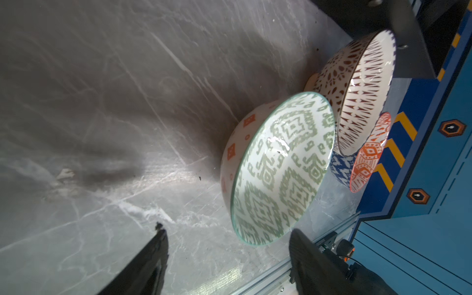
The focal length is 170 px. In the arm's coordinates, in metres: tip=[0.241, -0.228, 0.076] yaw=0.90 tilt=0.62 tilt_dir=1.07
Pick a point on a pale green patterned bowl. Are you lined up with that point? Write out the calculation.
Pale green patterned bowl: at (281, 163)
Spot straight below the gripper: (185, 184)
Error right in the image ~ 0.102 m
Error up in the image ~ -0.003 m
Image right, in the arm's axes = (cos(yaw), sin(yaw)) = (cos(0.90), sin(0.90)) = (0.622, 0.783)
Image up, in the arm's axes = (-sin(yaw), cos(yaw)) = (-0.783, 0.622)
Move = error right * image right + error up * image up = 0.102 * (0.622, 0.783) + (-0.003) * (-0.783, 0.622) = (0.066, 0.078) m
Goal = tip + move = (0.241, -0.228) + (0.066, 0.078) = (0.307, -0.150) m
Distance to move = sqrt(0.066**2 + 0.078**2) = 0.102 m
Lined up (within 0.02 m)? 0.102 >= 0.02, so no
